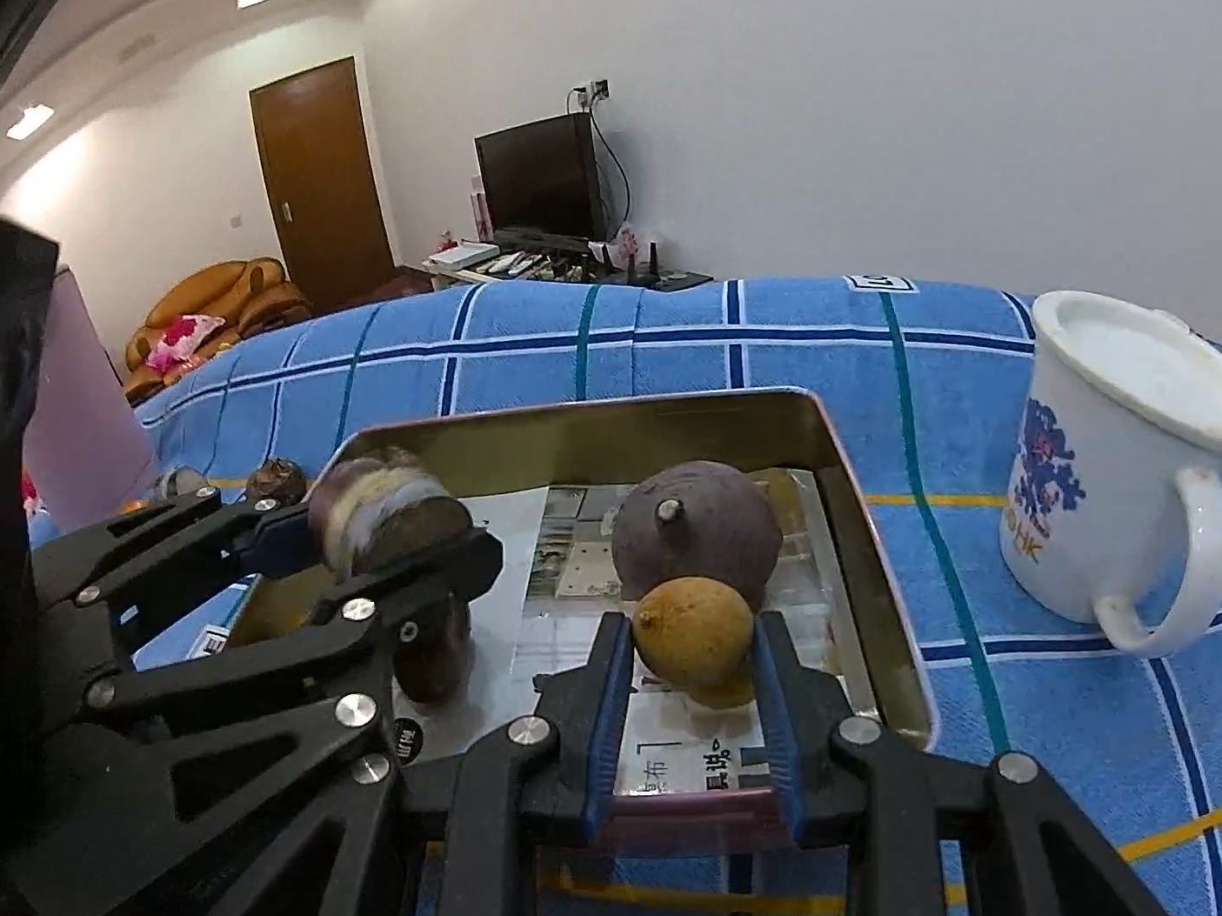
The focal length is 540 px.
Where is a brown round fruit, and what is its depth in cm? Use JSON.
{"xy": [691, 628], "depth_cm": 10.9}
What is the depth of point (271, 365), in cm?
29.6
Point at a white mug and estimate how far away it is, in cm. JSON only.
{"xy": [1141, 424], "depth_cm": 10.4}
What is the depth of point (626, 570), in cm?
16.1
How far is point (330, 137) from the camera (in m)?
2.81
